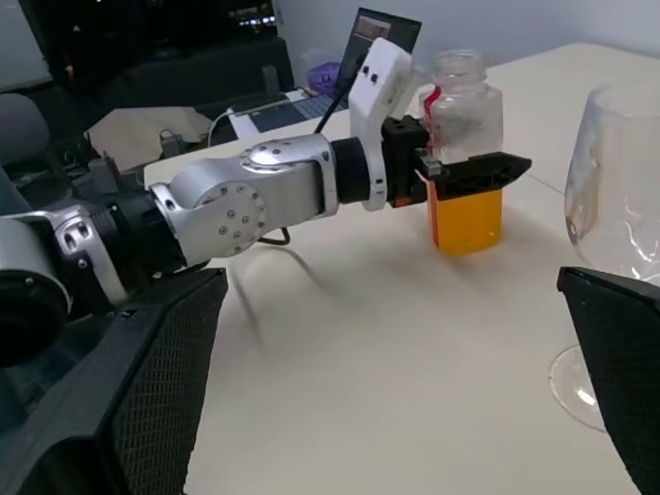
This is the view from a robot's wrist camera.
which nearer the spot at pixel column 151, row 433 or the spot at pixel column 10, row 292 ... the spot at pixel column 151, row 433
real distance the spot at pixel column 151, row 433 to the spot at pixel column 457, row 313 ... 32.1 centimetres
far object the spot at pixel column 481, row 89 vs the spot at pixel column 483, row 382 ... the spot at pixel column 481, row 89
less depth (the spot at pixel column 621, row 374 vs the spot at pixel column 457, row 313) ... the spot at pixel column 621, row 374
